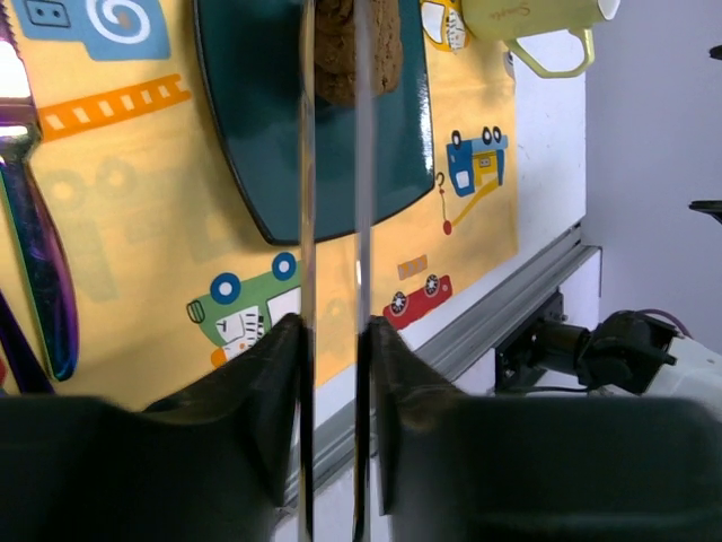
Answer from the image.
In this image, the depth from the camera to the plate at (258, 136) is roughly 23.3 cm.
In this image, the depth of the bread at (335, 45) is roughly 21.7 cm.
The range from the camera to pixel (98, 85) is 19.4 cm.
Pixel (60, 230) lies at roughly 19.0 cm from the camera.
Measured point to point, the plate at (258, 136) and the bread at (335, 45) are 5.9 cm apart.
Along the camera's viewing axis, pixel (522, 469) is 3.1 cm out.
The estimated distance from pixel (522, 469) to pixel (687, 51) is 79.1 cm.
